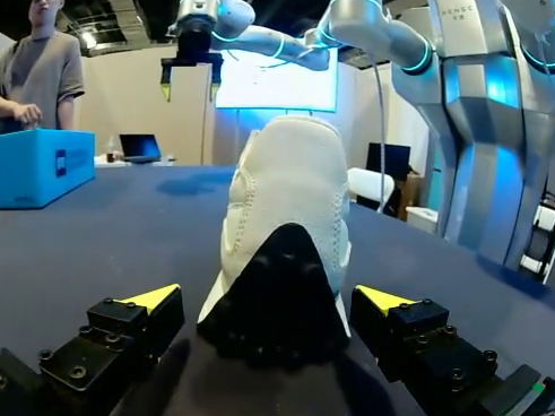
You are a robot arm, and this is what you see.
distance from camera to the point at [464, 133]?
18.9 in.
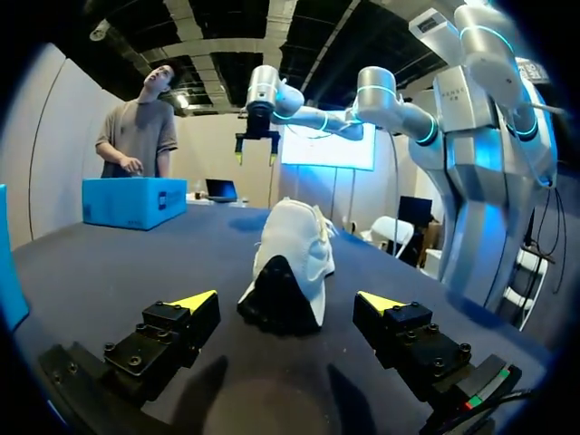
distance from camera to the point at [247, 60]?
136.1 in.
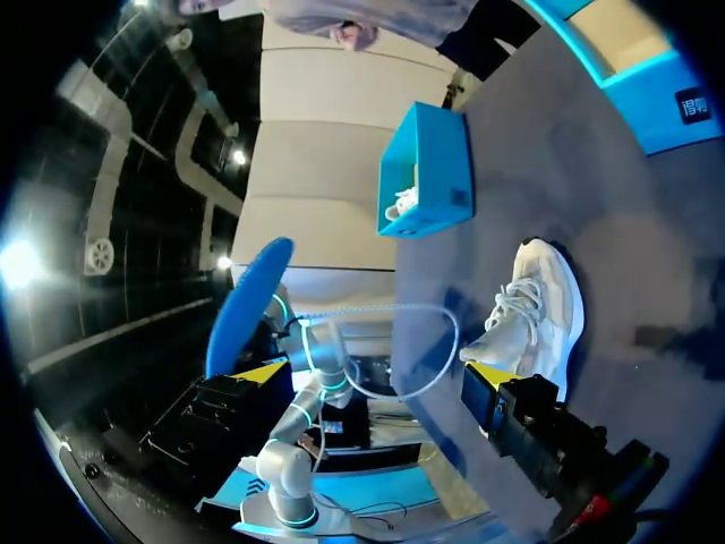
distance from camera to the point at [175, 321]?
134.3 in.
